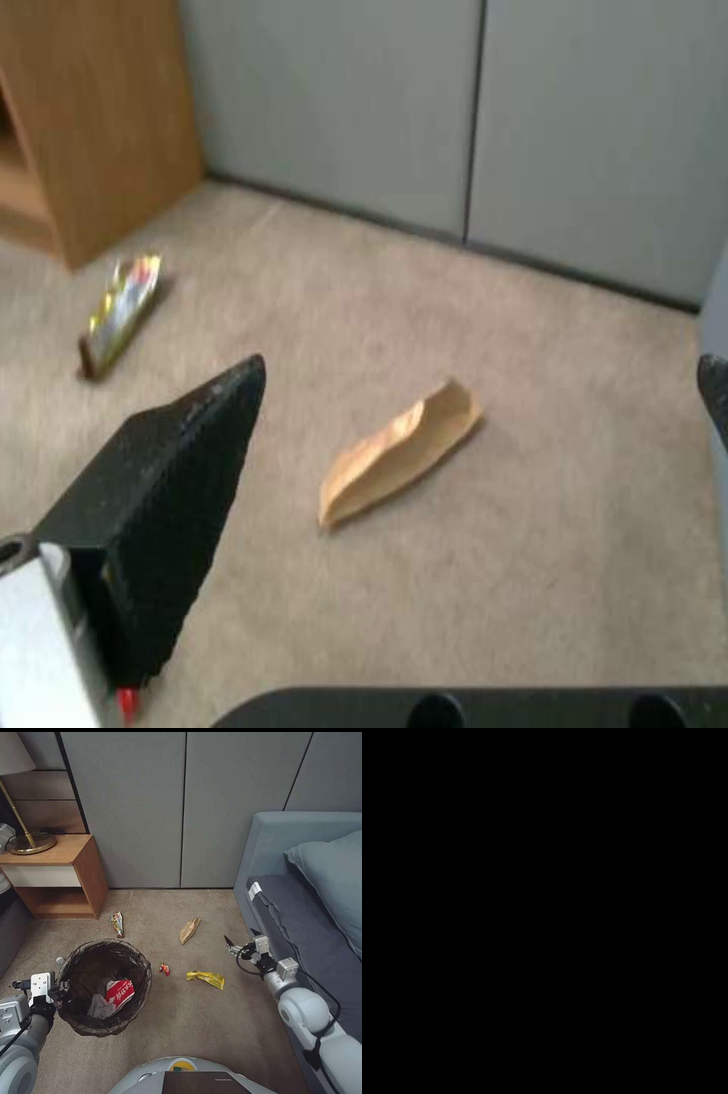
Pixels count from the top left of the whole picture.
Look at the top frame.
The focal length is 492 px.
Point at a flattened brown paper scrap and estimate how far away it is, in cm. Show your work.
Location: (399, 450)
Edge pixels: (319, 508), (476, 400)
Size in the image = √((476 − 319)² + (508 − 400)²) = 191 px
True size ≈ 22.3 cm
Depth = focal length × true size / size in the image = 492 × 22.3 / 191 = 57.4 cm
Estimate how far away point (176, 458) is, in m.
0.084
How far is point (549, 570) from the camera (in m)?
0.498
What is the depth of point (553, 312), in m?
0.803
